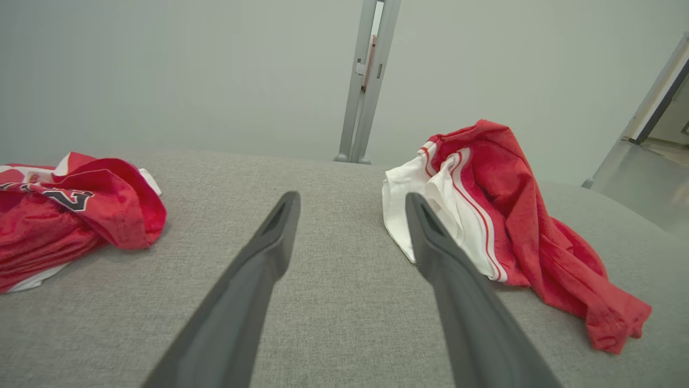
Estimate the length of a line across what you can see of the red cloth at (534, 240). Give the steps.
True size: about 23.7 cm
Opposite edges: (450, 133), (621, 349)
Apparent size = sqrt((621 - 450)^2 + (349 - 133)^2) = 275 px
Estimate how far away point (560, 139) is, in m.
0.87
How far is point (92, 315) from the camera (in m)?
0.17
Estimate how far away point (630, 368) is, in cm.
20.2
